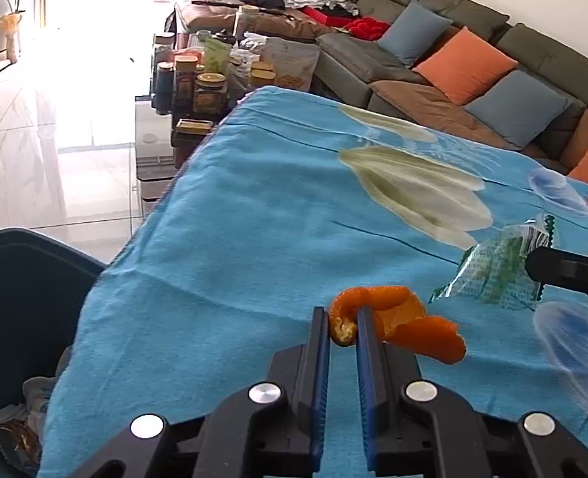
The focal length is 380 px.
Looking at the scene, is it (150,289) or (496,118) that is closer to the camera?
(150,289)

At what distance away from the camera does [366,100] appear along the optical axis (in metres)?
1.770

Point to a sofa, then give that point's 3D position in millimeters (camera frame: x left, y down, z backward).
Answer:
[555, 59], at (-1254, -874, -1403)

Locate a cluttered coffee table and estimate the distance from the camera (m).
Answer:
(212, 73), 1.031 m

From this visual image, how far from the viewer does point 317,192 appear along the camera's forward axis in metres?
0.301

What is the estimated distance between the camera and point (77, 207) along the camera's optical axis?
4.160 ft

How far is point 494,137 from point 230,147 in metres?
1.463

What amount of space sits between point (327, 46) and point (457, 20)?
80.5cm

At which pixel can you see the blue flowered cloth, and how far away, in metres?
(275, 204), 0.278 metres

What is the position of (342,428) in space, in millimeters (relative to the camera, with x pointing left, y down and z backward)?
(-20, 88, -163)

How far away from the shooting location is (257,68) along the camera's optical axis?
100.7 centimetres

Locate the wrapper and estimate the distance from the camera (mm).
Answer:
(492, 273), 184 mm

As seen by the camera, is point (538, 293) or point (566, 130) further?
point (566, 130)

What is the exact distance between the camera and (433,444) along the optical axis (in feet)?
0.207

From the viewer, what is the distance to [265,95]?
1.386 feet

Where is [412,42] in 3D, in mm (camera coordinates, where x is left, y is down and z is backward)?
(-665, -1142, -1944)

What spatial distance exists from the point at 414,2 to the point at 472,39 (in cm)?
60.8

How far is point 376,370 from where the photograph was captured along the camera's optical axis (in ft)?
0.284

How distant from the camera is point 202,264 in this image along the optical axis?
0.723ft

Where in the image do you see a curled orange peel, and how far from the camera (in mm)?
(398,319), 147 mm

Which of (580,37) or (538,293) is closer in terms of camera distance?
(538,293)

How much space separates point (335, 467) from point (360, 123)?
14.08 inches
